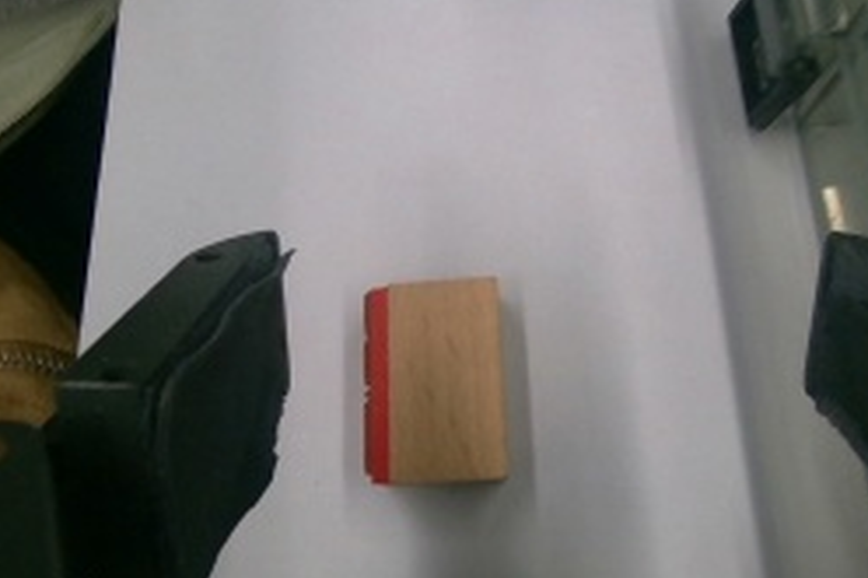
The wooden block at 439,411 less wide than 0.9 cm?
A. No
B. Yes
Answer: A
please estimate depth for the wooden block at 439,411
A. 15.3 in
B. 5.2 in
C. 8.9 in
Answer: B
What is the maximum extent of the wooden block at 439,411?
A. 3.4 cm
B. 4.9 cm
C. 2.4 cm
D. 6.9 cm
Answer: A
